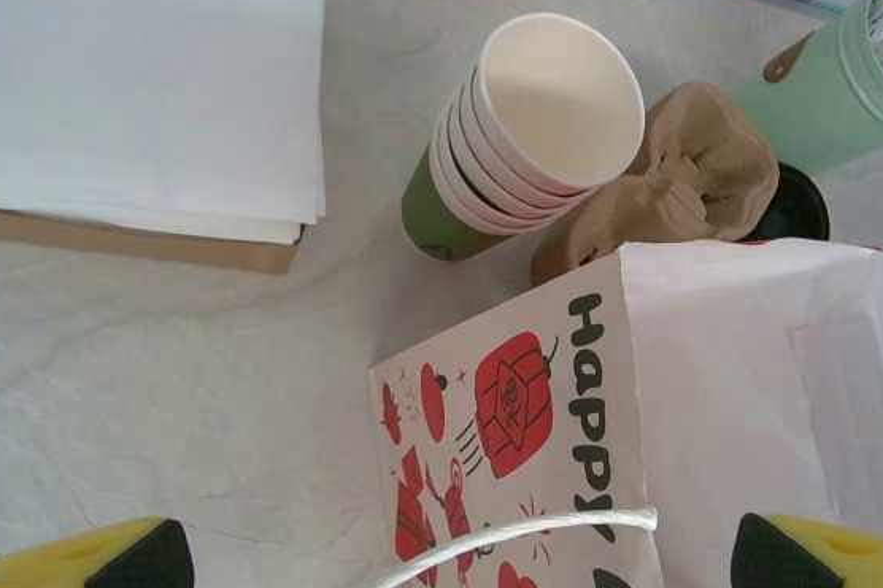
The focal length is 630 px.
**Question:** How far vertically does the white cup at [558, 104] sit from the gripper's forward line, in the gripper's own frame? (Unit: centimetres) Number only. Use signs: + is up.
**Answer:** 2.8

**Question:** distance gripper fingertips→the bag at [609, 383]? (Unit: centimetres) Number only.
**Answer:** 8.3

**Question:** For alignment with the white cup at [558, 104], would you move the gripper left or right?
**Answer:** right

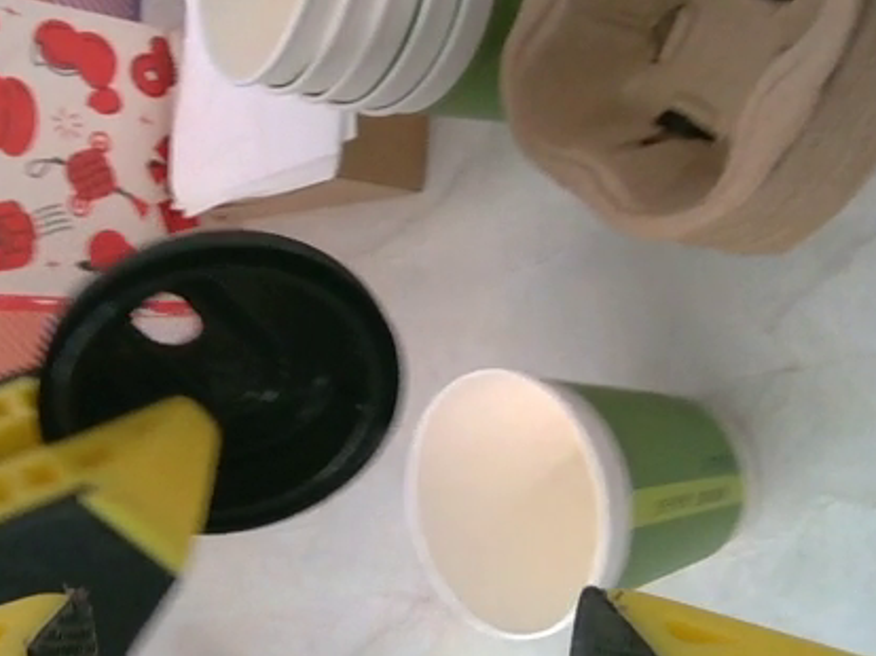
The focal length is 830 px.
**Question:** distance gripper fingertips→the black lid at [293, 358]? (Unit: centimetres) Number only.
**Answer:** 12.2

**Question:** For alignment with the brown box at [381, 164], would you move the gripper left or right?
**Answer:** right

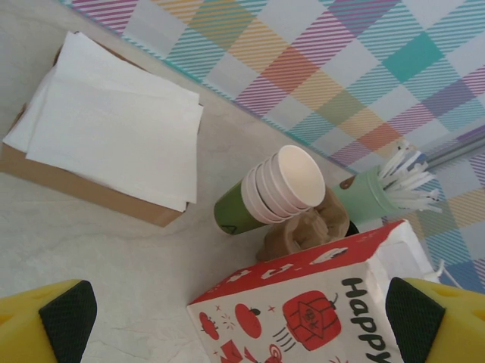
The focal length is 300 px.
**Question:** distance gripper fingertips→the cup at [298, 181]? (Unit: centimetres) Number only.
**Answer:** 33.5

**Question:** For alignment with the red-and-white paper bag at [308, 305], would you move the gripper left or right?
**Answer:** right

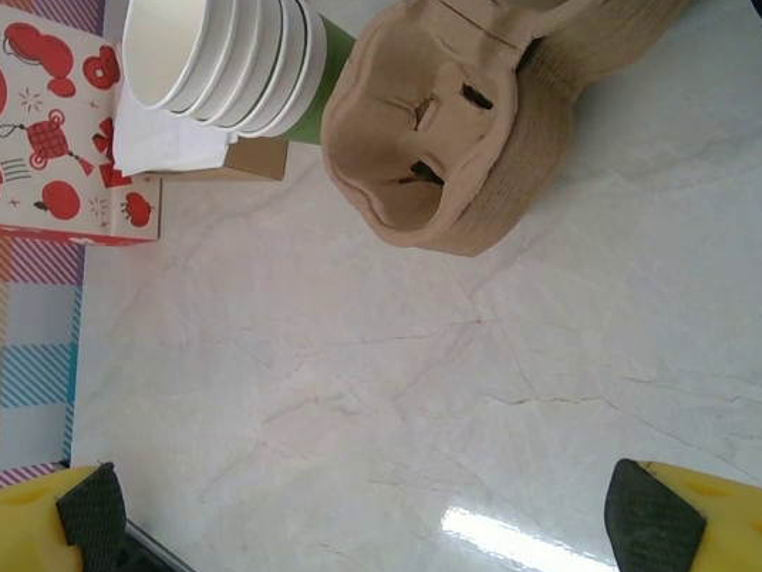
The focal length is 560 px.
**Question:** distance gripper fingertips→the brown pulp cup carrier? (Unit: centimetres) Number only.
**Answer:** 24.0

